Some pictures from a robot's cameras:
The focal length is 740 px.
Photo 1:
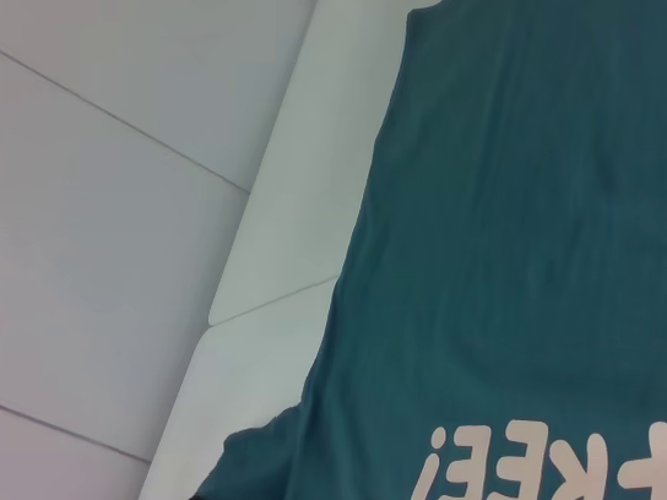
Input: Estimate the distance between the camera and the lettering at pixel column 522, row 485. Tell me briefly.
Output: Approximately 38.3 centimeters.
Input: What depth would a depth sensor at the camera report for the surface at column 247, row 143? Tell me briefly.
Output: 105.1 centimeters.
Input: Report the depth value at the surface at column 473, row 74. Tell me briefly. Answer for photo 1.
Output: Roughly 62.7 centimeters.
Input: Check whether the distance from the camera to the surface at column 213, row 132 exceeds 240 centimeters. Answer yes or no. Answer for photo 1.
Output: No.
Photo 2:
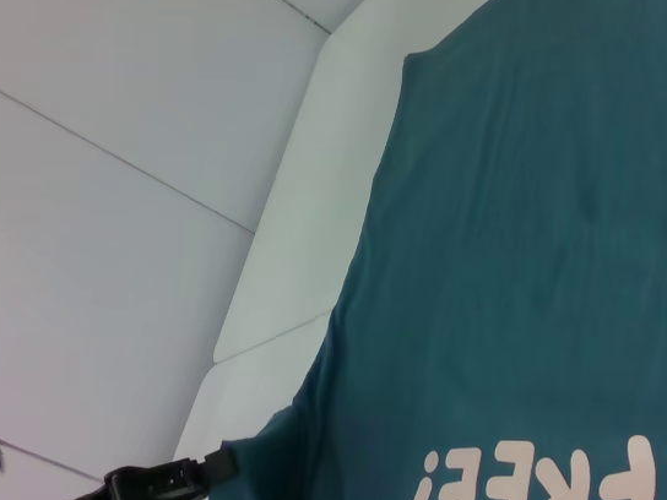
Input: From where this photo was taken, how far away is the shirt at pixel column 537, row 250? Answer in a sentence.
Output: The camera is 47.5 centimeters from the shirt at pixel column 537, row 250.
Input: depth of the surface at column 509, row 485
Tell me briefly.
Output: 39.8 centimeters from the camera.
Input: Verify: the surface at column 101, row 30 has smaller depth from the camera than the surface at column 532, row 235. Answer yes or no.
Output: No.
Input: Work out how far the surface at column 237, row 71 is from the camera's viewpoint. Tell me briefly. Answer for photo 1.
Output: 106.3 centimeters, roughly.
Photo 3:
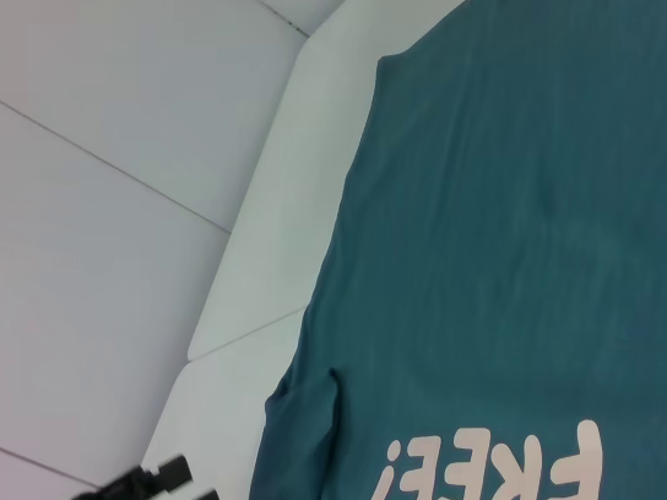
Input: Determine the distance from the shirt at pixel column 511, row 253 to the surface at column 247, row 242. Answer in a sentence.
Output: I get 55.3 centimeters.
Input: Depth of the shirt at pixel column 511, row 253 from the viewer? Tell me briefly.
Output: 47.3 centimeters from the camera.
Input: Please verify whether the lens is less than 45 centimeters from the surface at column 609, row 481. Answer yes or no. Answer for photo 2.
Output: Yes.
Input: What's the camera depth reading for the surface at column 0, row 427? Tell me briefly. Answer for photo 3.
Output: Close to 84.4 centimeters.
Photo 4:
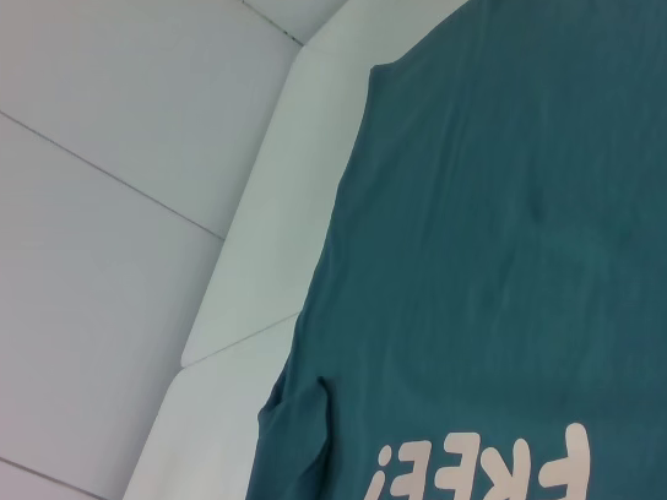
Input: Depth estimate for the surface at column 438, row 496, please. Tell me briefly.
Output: 41.5 centimeters or so.
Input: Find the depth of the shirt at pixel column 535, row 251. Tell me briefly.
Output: Roughly 45.1 centimeters from the viewpoint.
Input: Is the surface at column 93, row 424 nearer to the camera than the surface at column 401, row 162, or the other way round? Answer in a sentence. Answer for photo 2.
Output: It looks like the surface at column 401, row 162 is nearer.
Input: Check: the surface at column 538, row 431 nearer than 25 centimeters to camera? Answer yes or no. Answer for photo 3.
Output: No.
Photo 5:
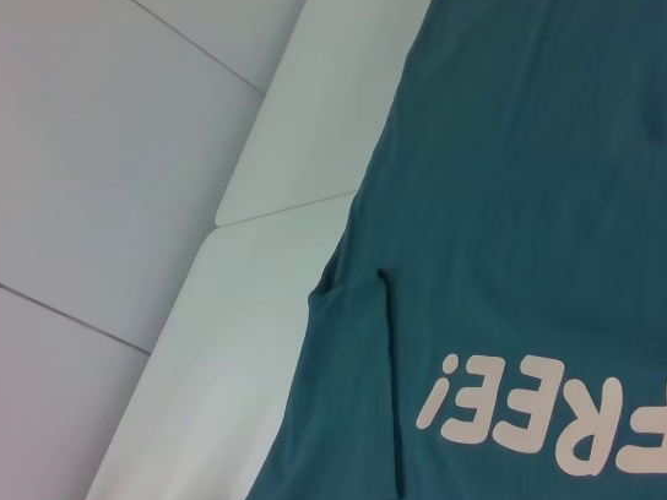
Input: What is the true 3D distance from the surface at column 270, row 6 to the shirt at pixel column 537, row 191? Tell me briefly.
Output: Around 66.0 centimeters.
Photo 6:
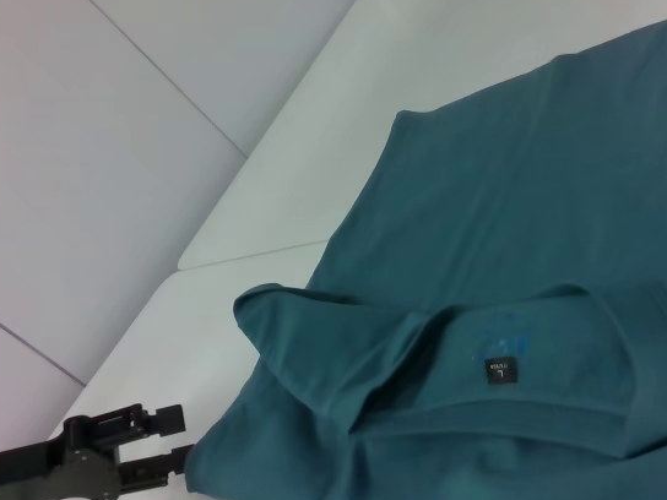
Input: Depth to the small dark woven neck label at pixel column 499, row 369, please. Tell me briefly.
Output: Looks like 41.7 centimeters.
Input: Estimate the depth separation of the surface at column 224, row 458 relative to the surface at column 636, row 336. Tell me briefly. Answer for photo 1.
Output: 24.1 centimeters farther.
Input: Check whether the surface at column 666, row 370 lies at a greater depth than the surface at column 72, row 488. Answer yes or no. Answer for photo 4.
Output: No.
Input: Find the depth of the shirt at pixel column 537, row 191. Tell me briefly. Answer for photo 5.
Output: Roughly 48.2 centimeters from the viewpoint.
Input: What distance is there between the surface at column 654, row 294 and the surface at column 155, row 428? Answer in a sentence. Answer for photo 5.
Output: I'd say 54.8 centimeters.
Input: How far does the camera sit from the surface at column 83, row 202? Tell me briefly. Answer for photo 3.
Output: Roughly 96.2 centimeters.
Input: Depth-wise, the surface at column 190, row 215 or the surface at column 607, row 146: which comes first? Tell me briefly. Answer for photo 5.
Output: Going with the surface at column 607, row 146.
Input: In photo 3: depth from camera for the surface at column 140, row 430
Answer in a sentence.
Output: It's roughly 92.8 centimeters from the lens.
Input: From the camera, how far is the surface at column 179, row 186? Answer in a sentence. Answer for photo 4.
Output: That's 105.3 centimeters.
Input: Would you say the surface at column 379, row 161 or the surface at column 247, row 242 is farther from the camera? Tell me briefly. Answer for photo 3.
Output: The surface at column 247, row 242.
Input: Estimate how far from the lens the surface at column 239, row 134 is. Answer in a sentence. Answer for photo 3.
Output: That's 111.7 centimeters.
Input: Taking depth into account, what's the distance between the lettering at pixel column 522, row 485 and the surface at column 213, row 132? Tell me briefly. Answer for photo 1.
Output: Looks like 74.9 centimeters.
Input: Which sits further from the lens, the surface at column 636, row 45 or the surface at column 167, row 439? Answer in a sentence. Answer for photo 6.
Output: That's the surface at column 167, row 439.
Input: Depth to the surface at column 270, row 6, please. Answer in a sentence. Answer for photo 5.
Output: The depth is 102.8 centimeters.
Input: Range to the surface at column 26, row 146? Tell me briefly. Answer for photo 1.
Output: Roughly 88.7 centimeters.
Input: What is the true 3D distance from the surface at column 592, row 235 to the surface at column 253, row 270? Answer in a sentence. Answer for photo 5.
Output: I'd say 41.3 centimeters.
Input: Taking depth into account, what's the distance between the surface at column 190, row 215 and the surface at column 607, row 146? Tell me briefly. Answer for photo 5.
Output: Around 61.0 centimeters.
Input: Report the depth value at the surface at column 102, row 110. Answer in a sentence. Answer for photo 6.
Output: The depth is 93.4 centimeters.
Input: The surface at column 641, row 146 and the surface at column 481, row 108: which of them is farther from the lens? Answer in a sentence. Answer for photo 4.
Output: The more distant is the surface at column 481, row 108.
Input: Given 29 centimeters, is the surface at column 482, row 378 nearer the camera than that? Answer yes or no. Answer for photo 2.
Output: No.
